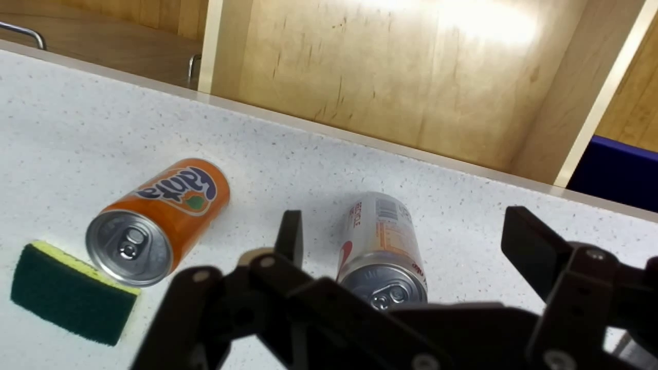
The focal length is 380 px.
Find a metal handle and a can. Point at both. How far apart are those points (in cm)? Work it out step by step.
Metal handle: at (7, 26), depth ≈ 40.8 cm
Can: at (145, 232), depth ≈ 22.3 cm
Gap in the image plane ≈ 31.2 cm
Depth gap = 40.8 − 22.3 = 18.5 cm
Distance = √(gap in the image plane² + depth gap²) = √(31.2² + 18.5²) = 36.3 cm
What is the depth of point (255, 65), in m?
0.44
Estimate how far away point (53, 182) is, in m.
0.33
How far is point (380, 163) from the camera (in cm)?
30.4
